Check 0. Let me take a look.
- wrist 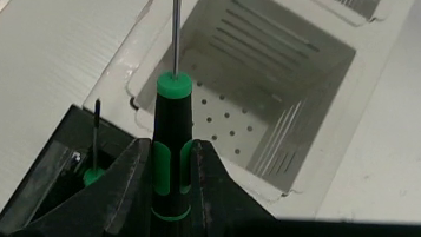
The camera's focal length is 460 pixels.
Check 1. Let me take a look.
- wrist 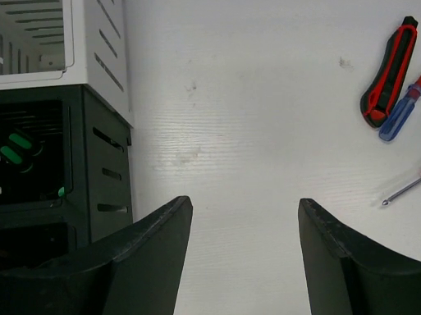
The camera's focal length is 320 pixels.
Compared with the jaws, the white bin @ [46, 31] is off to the left.
